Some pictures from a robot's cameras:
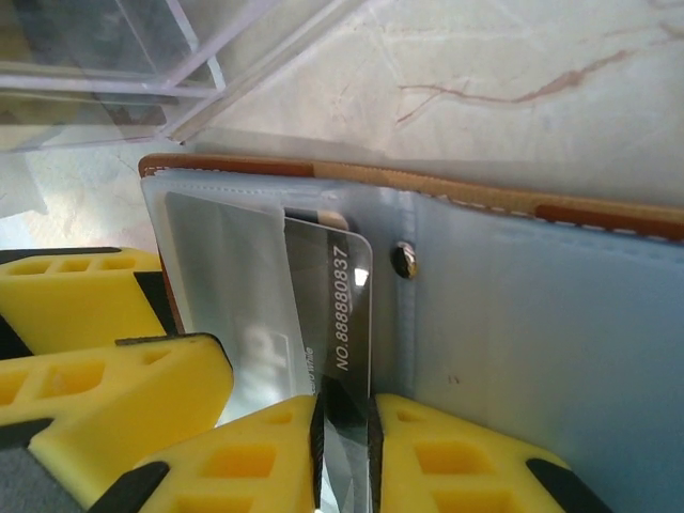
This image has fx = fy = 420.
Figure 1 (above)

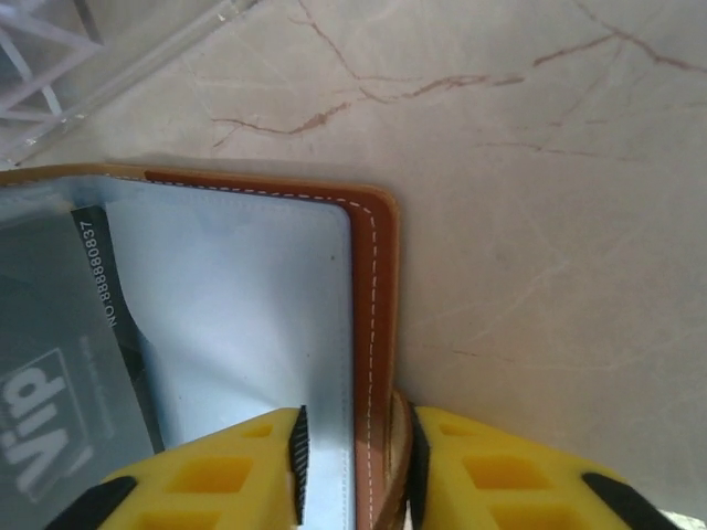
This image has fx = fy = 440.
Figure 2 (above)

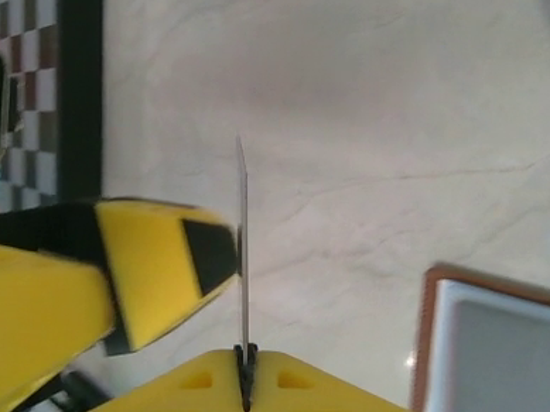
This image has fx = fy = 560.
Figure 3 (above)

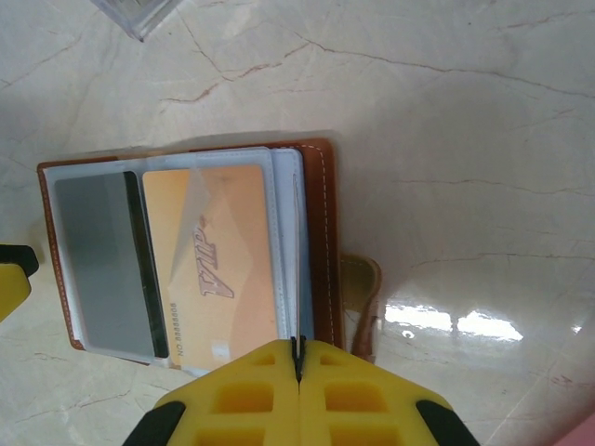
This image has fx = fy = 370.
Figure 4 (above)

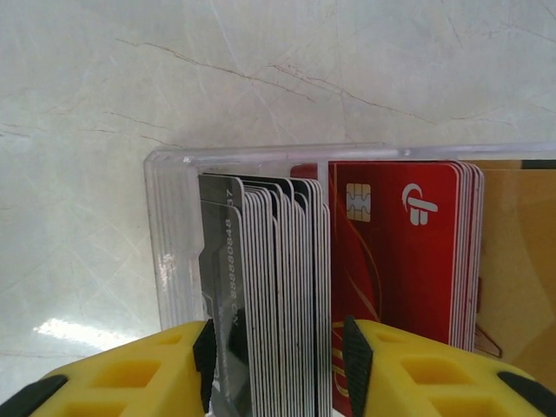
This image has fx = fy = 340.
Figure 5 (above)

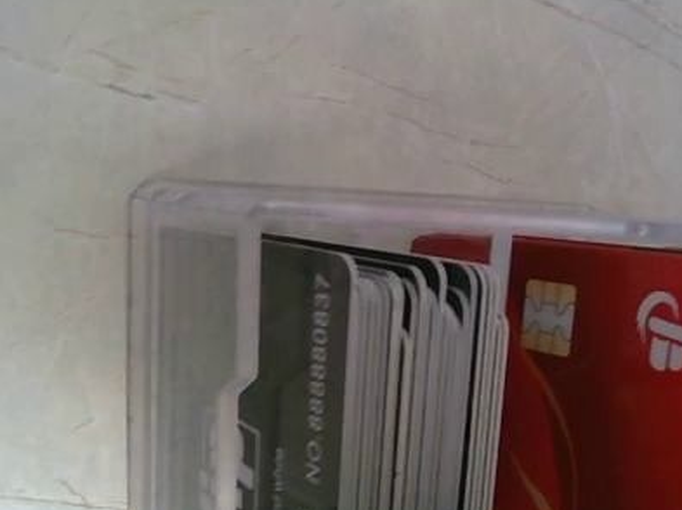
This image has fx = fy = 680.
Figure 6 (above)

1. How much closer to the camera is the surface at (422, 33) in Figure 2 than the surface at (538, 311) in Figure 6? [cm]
3.9 centimetres.
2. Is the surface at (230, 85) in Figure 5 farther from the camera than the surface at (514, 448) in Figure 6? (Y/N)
Y.
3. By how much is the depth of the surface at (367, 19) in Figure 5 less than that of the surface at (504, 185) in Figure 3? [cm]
11.9 centimetres.
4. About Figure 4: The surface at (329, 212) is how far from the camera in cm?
12.7 centimetres.
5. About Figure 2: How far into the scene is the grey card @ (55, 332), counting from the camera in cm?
10.0 centimetres.
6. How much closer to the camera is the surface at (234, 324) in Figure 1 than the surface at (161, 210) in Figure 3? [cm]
9.5 centimetres.
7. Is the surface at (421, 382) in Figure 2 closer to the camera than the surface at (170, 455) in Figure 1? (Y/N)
N.
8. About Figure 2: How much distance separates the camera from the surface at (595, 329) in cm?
7.1 centimetres.
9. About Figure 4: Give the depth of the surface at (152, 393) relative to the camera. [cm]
19.3 centimetres.
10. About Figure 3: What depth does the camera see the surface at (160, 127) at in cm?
44.5 centimetres.
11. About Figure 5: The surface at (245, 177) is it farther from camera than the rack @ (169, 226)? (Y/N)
N.
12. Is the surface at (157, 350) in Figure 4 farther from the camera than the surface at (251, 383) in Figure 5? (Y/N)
Y.
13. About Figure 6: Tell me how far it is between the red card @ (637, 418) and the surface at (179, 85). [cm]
9.6 centimetres.
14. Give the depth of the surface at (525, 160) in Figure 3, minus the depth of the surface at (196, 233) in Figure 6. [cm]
12.0 centimetres.
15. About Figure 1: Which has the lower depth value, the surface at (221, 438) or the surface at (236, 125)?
The surface at (221, 438).
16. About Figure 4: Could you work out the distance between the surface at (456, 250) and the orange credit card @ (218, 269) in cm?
8.5 centimetres.
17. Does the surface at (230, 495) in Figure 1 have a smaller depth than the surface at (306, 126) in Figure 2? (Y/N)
Y.
